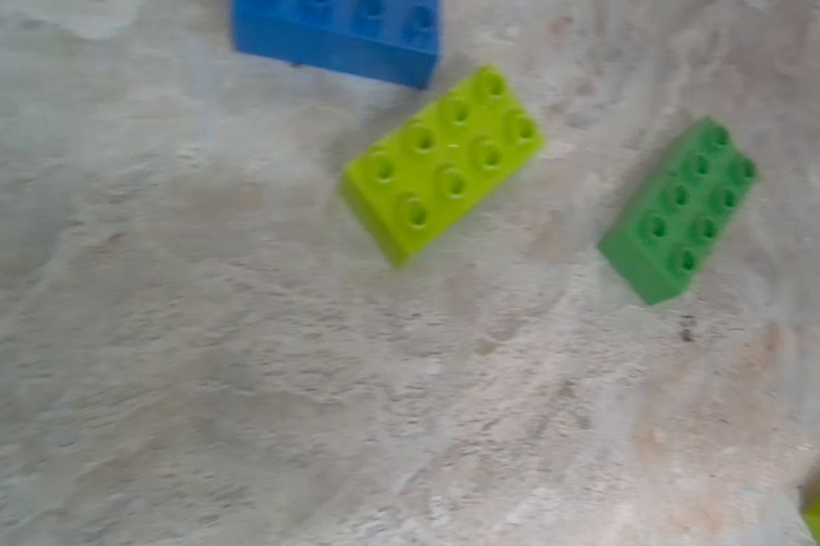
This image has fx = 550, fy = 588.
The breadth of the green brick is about 1.4 inches.
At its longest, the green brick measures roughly 2.6 inches.
